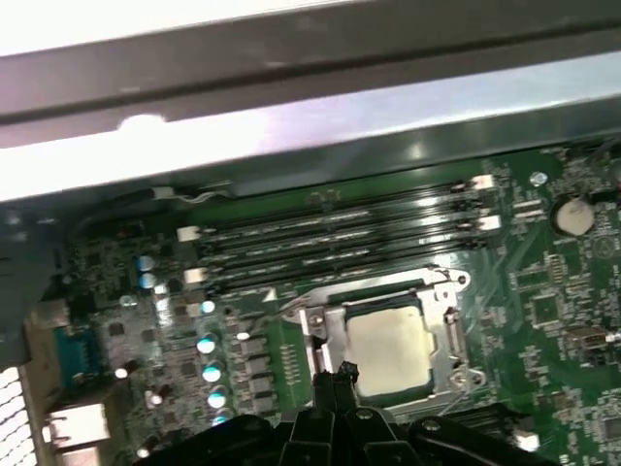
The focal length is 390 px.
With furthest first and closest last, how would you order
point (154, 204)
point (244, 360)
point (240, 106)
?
point (244, 360) > point (154, 204) > point (240, 106)

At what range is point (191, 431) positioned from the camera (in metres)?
0.205

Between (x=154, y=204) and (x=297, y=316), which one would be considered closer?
(x=154, y=204)

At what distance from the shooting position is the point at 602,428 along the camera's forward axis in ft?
0.714

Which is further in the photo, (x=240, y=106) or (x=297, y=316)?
(x=297, y=316)

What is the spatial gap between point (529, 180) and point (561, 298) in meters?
0.069

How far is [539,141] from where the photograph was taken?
199 millimetres

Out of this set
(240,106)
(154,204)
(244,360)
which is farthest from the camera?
(244,360)

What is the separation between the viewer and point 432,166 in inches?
8.14

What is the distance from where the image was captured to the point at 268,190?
0.204 metres

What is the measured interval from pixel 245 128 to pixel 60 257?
147 mm

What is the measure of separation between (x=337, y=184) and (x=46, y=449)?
18.3 cm

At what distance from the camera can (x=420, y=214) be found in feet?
0.678

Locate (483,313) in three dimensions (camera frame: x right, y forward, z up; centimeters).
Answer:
(9.7, 21.2, -4.1)

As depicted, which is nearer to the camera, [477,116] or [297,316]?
[477,116]

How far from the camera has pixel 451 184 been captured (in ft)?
0.676

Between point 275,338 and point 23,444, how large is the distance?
0.116m

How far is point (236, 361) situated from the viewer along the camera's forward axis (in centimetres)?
20.5

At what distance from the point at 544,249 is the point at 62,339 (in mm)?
260

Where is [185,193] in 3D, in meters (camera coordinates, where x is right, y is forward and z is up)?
(-0.055, 0.172, 0.020)

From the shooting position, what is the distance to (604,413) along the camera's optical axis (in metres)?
0.218

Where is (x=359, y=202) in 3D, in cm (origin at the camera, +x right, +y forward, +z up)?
(2.7, 20.6, 1.9)

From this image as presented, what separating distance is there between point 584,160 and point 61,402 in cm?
29.8
